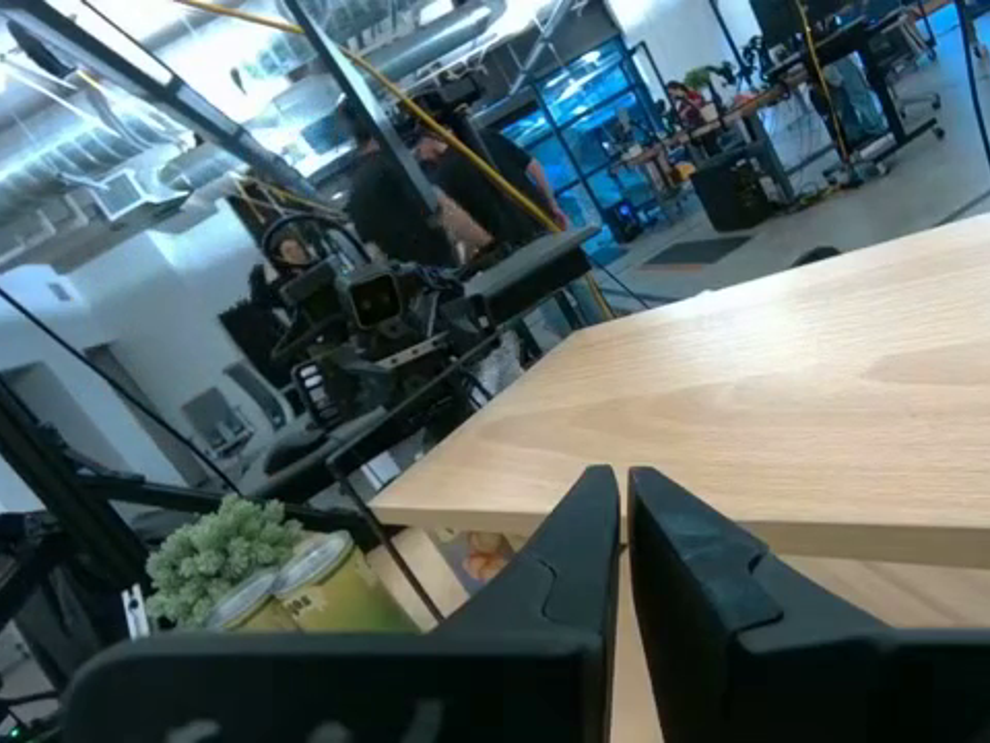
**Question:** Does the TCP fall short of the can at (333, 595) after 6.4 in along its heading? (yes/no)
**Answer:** Yes.

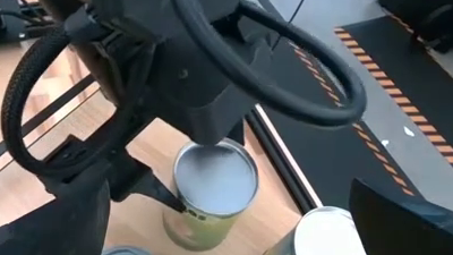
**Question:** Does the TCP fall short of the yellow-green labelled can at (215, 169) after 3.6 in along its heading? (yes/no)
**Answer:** Yes.

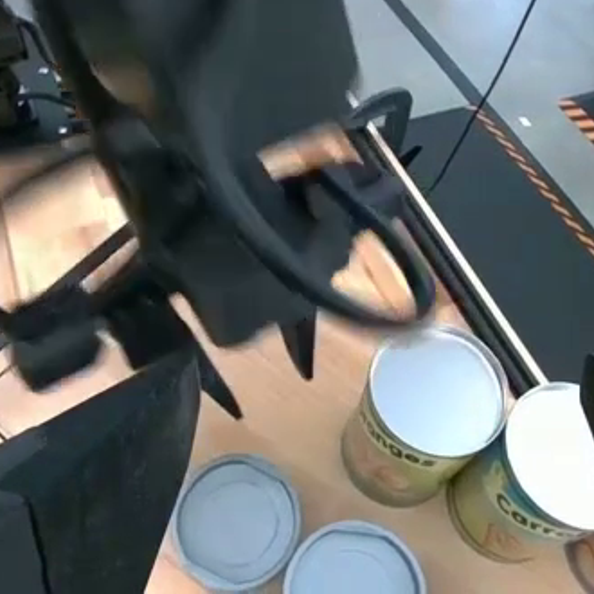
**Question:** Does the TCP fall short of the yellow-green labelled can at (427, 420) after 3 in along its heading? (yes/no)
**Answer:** Yes.

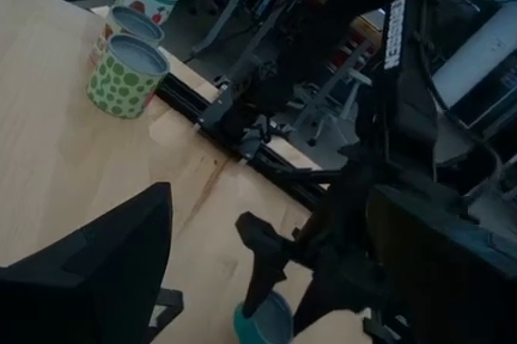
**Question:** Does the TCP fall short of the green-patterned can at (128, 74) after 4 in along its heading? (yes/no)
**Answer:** Yes.

